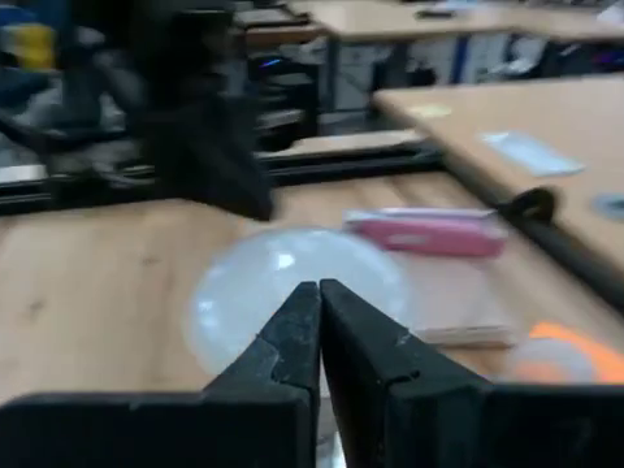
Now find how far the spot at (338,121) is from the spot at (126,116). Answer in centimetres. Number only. 276.4
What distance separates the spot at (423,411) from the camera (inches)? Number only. 2.0
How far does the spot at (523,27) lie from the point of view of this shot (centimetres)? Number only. 210.4
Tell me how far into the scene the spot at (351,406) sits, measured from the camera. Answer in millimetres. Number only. 78
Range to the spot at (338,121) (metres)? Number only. 2.888
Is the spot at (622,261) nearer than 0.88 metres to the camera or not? Yes.
